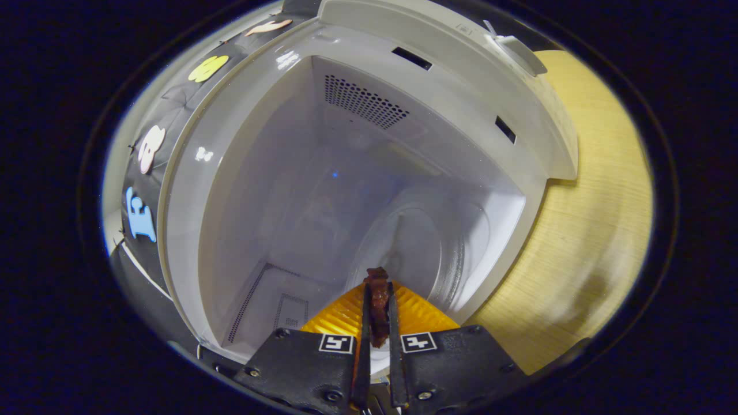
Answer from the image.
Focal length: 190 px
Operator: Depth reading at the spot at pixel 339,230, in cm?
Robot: Somewhere near 35.8 centimeters.
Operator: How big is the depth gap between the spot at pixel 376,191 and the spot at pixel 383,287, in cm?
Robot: Depth difference is 20.4 centimeters.
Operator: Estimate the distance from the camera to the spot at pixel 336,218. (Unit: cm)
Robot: It's roughly 35.0 centimeters from the lens.
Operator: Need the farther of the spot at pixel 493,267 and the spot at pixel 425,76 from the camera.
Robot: The spot at pixel 493,267 sits farther back.
